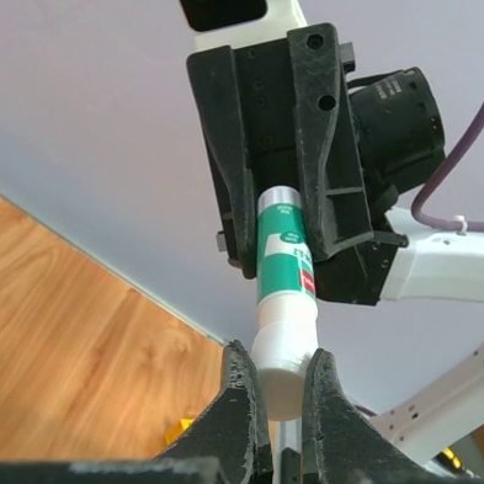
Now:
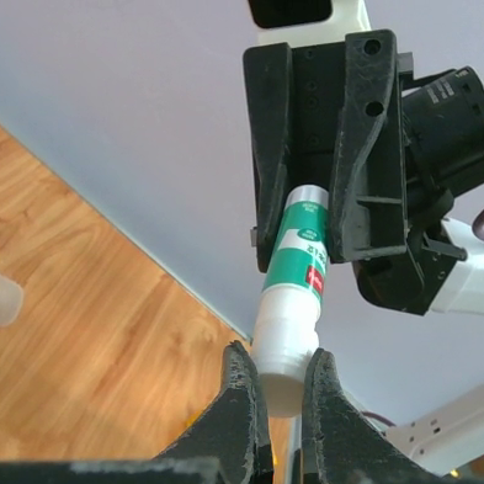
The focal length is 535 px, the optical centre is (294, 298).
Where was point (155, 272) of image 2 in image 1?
[121, 288]
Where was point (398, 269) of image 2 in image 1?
[342, 261]
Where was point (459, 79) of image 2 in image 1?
moved
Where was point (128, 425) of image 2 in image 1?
[103, 446]
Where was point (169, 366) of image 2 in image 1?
[142, 381]
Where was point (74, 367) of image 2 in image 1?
[41, 395]
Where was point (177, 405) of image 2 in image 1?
[154, 420]
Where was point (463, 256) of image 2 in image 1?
[404, 243]
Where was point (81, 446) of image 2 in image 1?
hidden
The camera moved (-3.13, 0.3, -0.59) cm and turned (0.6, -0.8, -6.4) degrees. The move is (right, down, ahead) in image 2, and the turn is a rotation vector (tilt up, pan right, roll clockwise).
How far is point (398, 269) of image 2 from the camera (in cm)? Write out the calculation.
Match in image 1: (342, 261)
Lens distortion: small
Without the rotation = (342, 261) rotated by (-0.6, 0.8, 6.4) degrees = (353, 273)
Disparity in x = 353 - 398 = -45 px
Pixels from centre = 353 - 294 = 59 px
Depth = (focal length * move right - pixels from centre * move ahead) / disparity = (535 * (-3.13) - 59 * (-0.59)) / (-45) = (-1674.55 - (-34.81)) / (-45) = -1639.74 / (-45) = 36.4 cm
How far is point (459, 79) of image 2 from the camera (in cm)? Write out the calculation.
Match in image 1: it moved, so can't triangulate
Estimated depth ~ 31.7 cm
